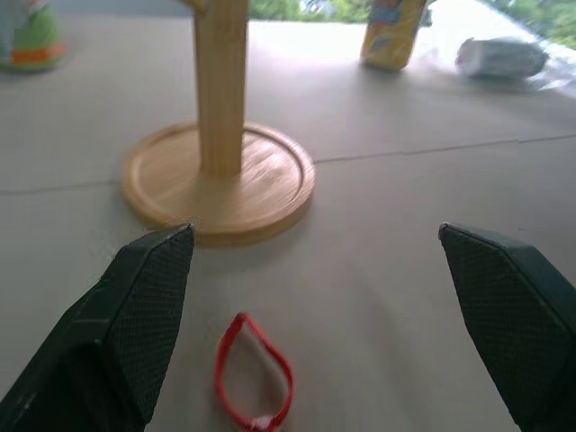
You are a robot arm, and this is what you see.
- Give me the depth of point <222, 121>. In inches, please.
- 8.5 in.
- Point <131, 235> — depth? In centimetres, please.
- 20.0 cm.
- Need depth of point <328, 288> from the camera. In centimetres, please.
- 18.7 cm.
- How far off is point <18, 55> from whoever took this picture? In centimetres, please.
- 32.9 cm.
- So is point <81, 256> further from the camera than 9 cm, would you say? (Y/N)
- Y.
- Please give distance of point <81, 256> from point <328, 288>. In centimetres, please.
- 13.1 cm.
